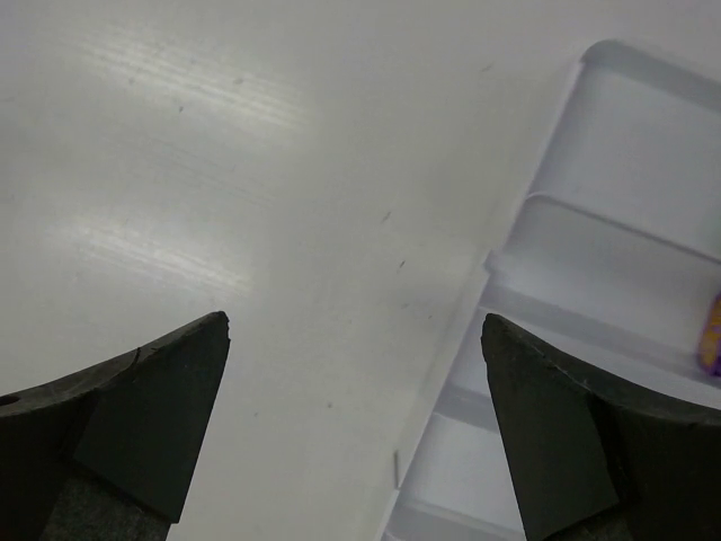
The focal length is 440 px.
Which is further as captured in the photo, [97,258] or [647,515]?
[97,258]

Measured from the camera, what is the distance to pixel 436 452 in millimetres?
339

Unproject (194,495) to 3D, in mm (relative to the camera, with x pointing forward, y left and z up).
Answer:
(362, 145, -187)

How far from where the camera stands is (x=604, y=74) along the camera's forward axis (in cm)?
28.1

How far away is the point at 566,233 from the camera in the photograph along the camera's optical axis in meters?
0.302

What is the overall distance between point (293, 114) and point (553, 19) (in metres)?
0.177

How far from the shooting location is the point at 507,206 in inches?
11.12

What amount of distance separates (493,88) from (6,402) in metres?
0.291

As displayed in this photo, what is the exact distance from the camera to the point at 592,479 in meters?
0.076

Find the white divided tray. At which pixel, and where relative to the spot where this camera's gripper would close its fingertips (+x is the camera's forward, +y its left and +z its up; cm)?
[608,225], offset (15.0, -16.8, 4.7)

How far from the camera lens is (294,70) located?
0.289m

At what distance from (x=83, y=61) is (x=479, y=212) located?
28.6 cm

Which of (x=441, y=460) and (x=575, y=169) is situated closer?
(x=575, y=169)

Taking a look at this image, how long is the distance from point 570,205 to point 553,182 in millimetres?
20

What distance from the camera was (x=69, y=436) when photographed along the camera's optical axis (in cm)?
7.2

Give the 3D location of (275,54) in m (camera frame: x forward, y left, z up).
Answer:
(0.288, 0.062, 0.140)

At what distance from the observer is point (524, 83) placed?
0.285 metres
